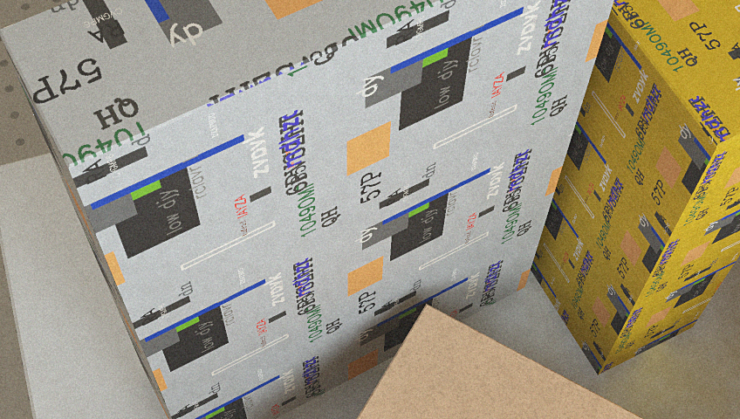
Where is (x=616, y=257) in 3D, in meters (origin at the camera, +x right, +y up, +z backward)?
(0.115, -0.022, -0.538)

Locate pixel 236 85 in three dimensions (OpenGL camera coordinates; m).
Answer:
(-0.041, 0.037, -0.351)

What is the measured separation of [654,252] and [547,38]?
0.410ft

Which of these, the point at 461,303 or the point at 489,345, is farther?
the point at 461,303

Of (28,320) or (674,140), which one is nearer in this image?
(674,140)

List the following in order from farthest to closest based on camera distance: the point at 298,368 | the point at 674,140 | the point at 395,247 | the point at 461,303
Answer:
1. the point at 461,303
2. the point at 298,368
3. the point at 395,247
4. the point at 674,140

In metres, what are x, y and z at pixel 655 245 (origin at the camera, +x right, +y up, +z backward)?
(0.123, -0.016, -0.496)

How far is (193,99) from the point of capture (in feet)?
1.143

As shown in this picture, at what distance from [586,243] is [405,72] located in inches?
8.08

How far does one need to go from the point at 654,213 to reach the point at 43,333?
337 millimetres

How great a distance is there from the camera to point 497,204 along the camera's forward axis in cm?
52.8

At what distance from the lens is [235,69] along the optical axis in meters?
0.354

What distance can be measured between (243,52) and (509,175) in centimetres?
18.4

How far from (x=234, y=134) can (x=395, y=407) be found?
196 millimetres

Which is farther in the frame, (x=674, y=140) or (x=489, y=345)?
(x=489, y=345)

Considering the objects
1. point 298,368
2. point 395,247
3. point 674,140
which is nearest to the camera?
point 674,140

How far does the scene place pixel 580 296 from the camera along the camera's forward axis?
59.8 cm

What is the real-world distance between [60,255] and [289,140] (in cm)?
30.6

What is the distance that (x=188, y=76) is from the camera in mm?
352

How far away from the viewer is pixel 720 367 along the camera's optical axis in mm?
625

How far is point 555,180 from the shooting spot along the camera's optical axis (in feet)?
1.774

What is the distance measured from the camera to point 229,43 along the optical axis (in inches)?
14.12

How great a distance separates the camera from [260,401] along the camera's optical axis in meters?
0.574
